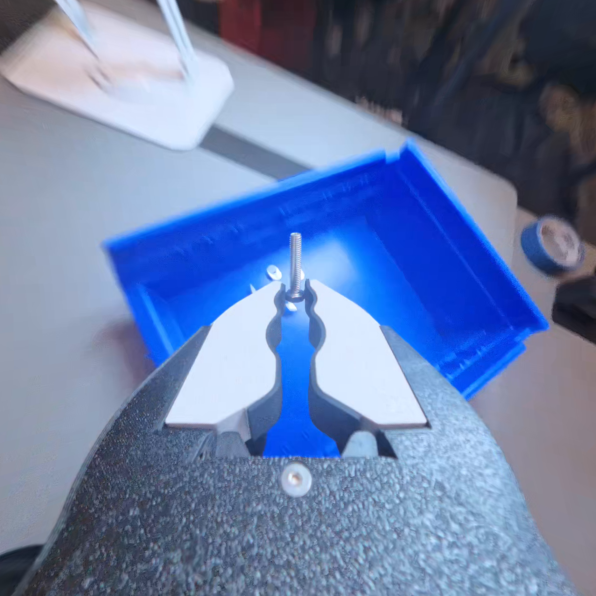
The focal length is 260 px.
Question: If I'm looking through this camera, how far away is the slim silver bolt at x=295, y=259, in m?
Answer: 0.123 m

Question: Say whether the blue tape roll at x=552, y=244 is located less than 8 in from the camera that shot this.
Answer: nope

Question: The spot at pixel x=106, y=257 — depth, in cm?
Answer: 26.2 cm

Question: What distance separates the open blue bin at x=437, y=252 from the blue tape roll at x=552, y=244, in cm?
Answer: 31.8 cm

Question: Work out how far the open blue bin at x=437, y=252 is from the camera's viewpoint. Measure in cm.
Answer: 27.7 cm

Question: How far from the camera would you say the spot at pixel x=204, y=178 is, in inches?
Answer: 12.4 in

